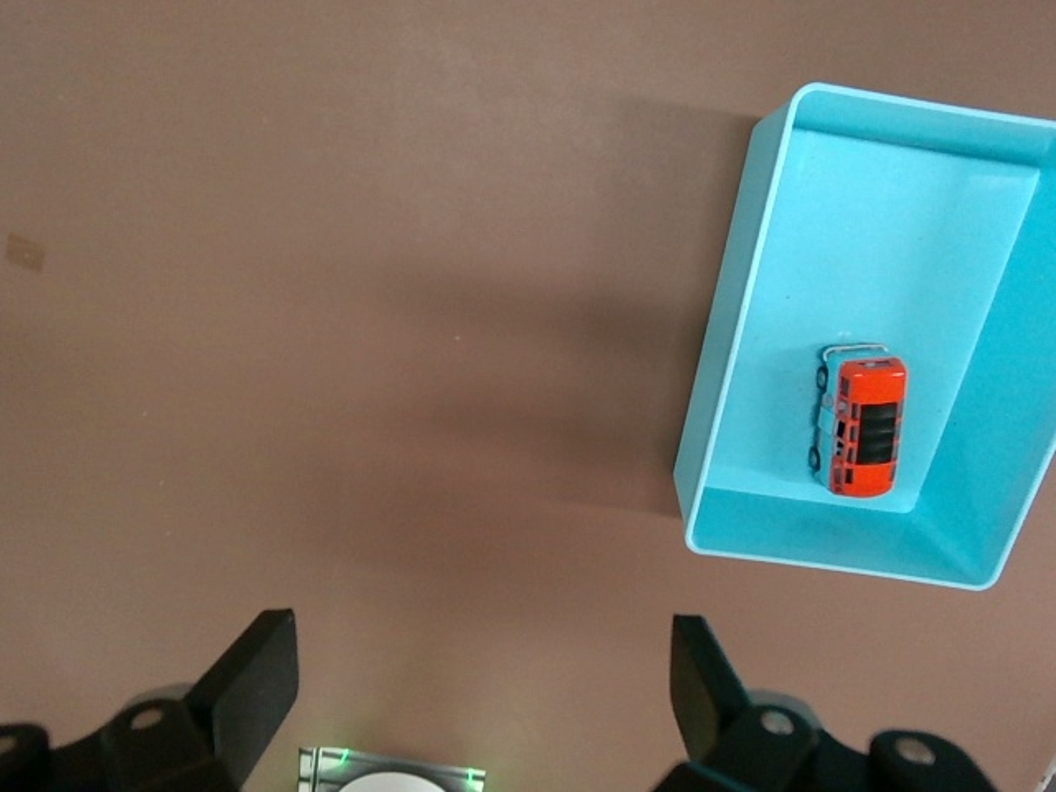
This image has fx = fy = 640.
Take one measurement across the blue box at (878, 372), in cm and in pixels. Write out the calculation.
Physical size ≈ 32.0 cm
Endpoints: (846, 569), (923, 102)
Size in pixels = √((923 − 846)² + (569 − 102)²) = 473 px
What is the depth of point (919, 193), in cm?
48.8
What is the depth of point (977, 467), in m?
0.504
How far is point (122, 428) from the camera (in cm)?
54.8
